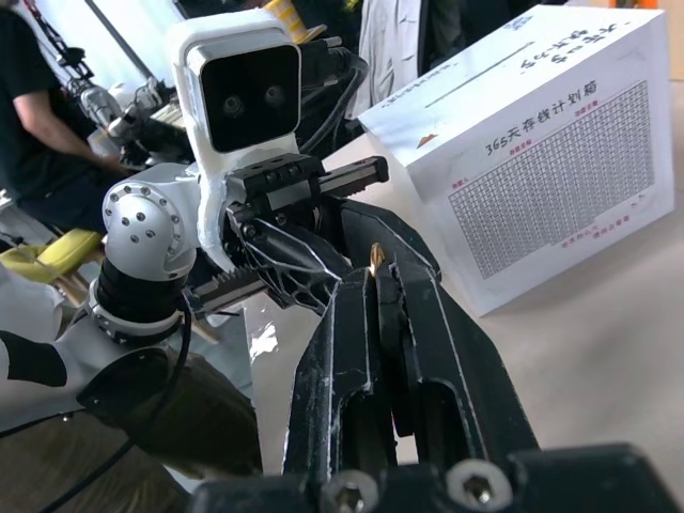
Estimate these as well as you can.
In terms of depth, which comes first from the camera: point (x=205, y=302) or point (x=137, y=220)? Point (x=205, y=302)
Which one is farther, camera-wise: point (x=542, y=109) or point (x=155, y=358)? Point (x=155, y=358)
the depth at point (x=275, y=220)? 161 mm
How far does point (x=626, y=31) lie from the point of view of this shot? 225 mm
